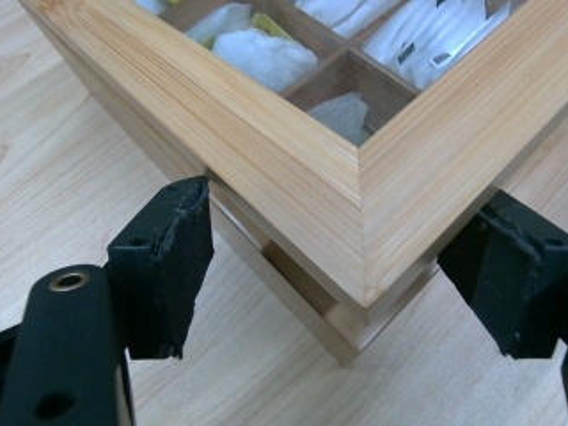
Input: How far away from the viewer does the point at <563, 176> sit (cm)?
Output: 19.5 cm
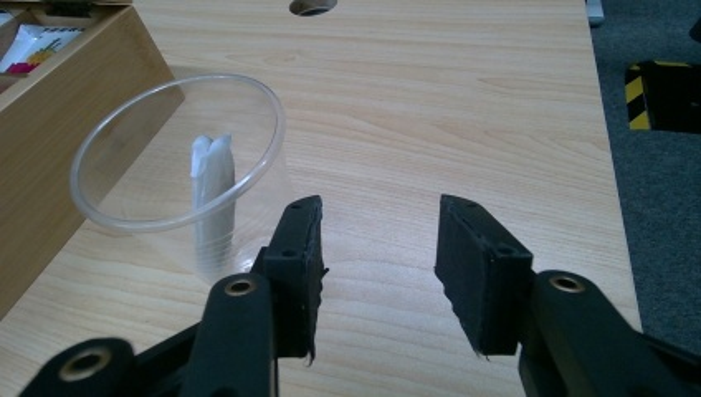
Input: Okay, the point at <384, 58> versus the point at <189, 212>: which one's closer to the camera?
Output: the point at <189, 212>
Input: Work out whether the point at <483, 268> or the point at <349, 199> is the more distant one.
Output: the point at <349, 199>
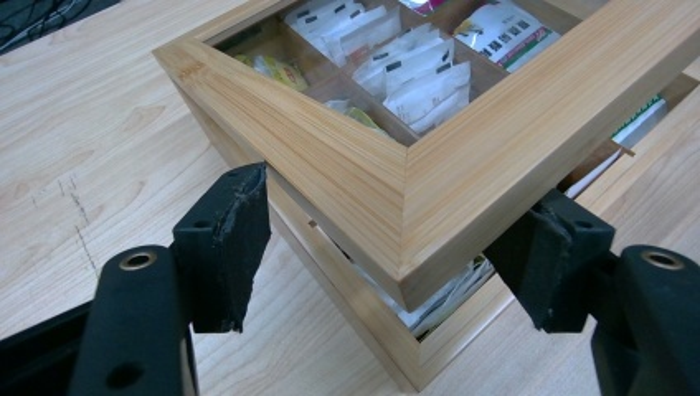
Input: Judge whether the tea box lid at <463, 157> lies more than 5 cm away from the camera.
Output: yes
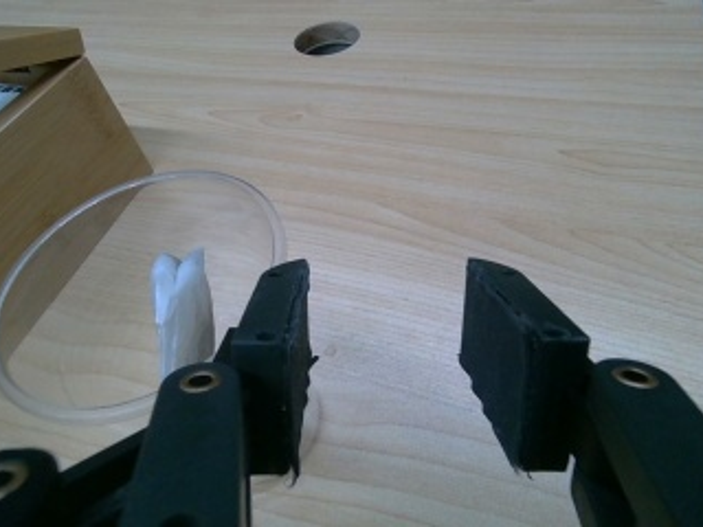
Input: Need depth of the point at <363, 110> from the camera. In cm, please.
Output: 29.5 cm
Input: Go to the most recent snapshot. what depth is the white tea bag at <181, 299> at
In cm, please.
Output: 12.2 cm
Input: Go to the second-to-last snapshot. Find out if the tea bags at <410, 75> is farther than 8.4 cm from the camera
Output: yes
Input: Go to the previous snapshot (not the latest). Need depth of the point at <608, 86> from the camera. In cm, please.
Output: 8.7 cm
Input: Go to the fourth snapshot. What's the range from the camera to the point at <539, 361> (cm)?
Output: 7.2 cm
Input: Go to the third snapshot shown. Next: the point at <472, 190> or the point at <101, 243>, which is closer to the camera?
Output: the point at <472, 190>
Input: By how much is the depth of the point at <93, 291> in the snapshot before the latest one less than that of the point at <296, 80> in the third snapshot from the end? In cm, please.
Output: 5.9 cm
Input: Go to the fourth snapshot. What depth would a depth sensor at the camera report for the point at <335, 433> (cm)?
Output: 17.7 cm
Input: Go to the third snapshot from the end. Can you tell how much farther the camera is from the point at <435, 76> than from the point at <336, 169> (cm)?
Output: 4.4 cm
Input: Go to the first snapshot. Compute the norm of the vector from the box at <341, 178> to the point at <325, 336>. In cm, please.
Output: 7.7 cm
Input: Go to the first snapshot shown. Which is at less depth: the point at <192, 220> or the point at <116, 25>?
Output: the point at <192, 220>
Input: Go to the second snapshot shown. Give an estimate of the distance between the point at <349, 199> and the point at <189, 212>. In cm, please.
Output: 10.9 cm
